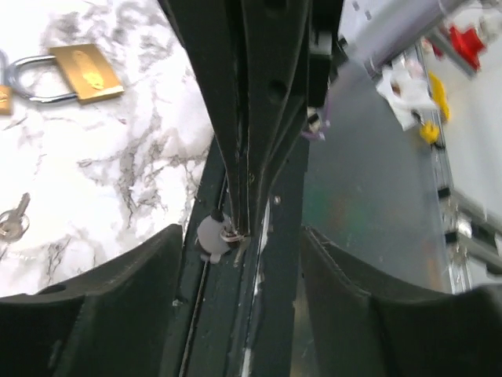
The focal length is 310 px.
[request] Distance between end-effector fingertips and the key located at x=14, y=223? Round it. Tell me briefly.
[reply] The fingertips are 23 centimetres from the key located at x=14, y=223.
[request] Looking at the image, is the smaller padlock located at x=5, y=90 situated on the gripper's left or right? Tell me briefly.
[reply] Going by the photo, left.
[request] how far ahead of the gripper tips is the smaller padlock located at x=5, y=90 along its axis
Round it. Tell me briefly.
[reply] The smaller padlock located at x=5, y=90: 18 centimetres.
